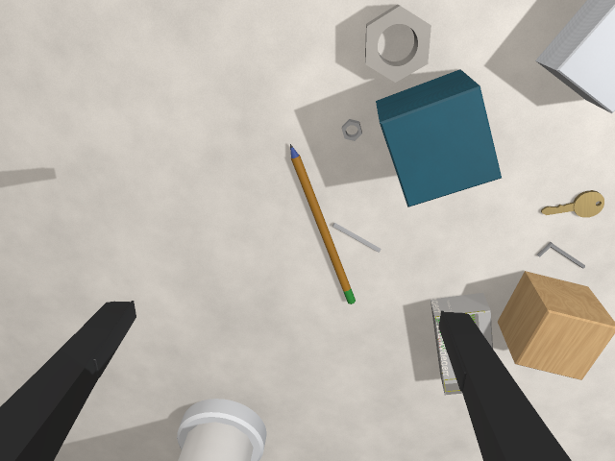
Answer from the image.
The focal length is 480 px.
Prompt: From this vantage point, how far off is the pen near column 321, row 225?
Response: 370 millimetres

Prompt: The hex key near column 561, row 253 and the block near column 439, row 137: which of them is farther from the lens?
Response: the hex key

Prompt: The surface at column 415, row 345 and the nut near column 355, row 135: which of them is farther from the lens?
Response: the surface at column 415, row 345

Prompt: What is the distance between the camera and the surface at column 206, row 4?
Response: 310 millimetres

